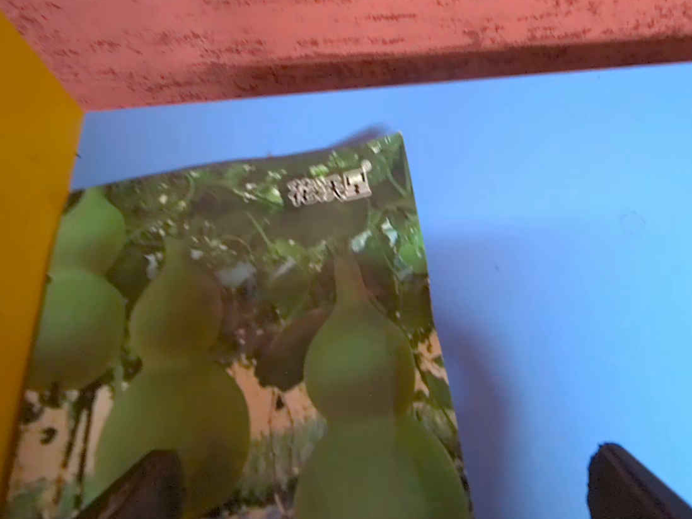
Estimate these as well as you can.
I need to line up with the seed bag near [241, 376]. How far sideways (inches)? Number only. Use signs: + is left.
+1.5

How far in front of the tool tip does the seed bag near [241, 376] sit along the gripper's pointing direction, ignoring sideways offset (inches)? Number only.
0.9

